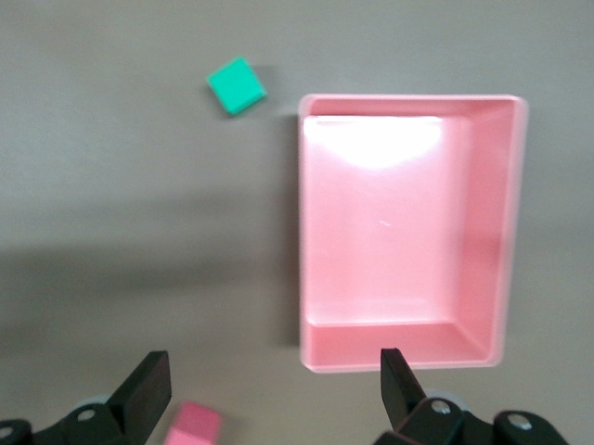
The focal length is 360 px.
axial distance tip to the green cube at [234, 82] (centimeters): 27.8
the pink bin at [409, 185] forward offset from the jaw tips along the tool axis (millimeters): 345
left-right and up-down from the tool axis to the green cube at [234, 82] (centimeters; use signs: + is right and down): -6.2, -19.3
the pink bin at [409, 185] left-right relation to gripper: right
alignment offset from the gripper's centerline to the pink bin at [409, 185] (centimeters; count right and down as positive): 16.8, -7.3
